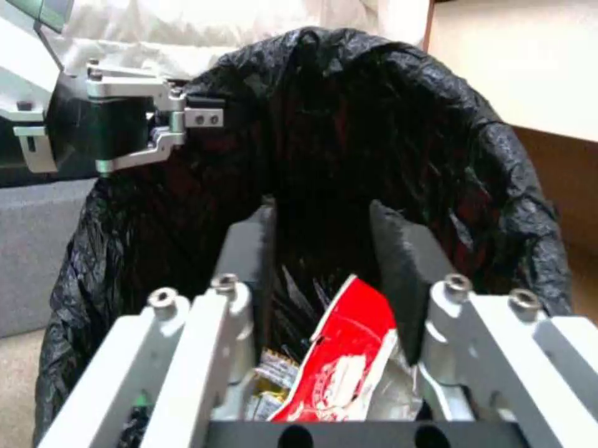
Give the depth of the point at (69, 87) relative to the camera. 16.3 cm
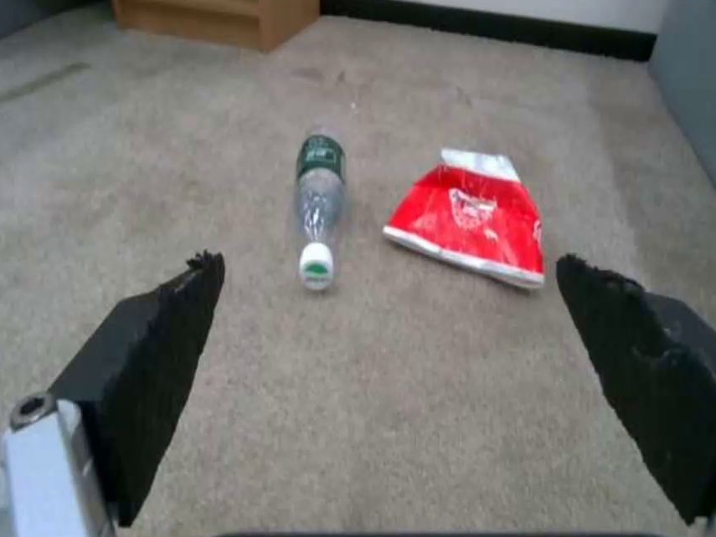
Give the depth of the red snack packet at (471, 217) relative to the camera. 41.7 cm
